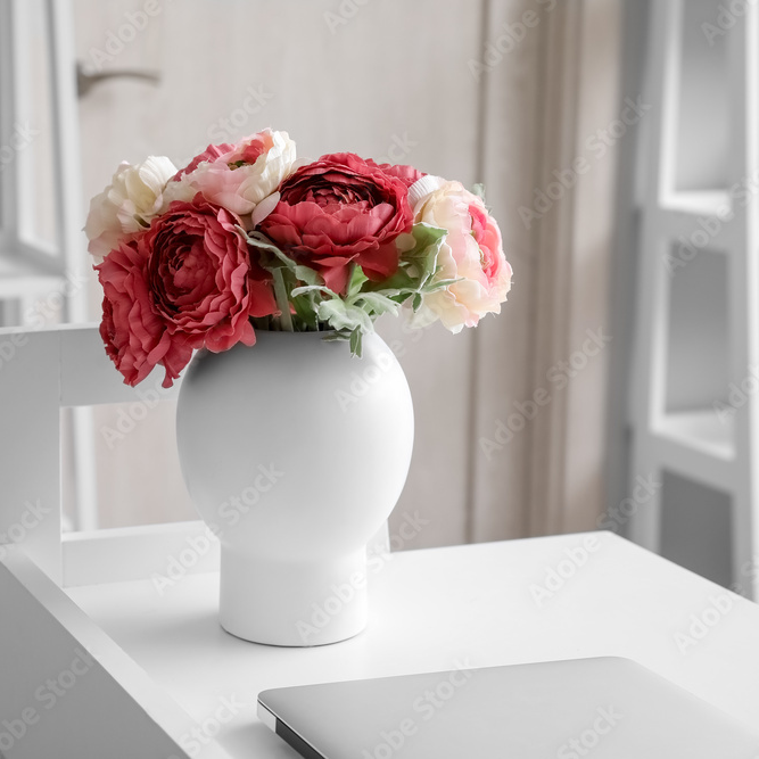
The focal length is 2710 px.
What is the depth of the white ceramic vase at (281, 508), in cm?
196.6
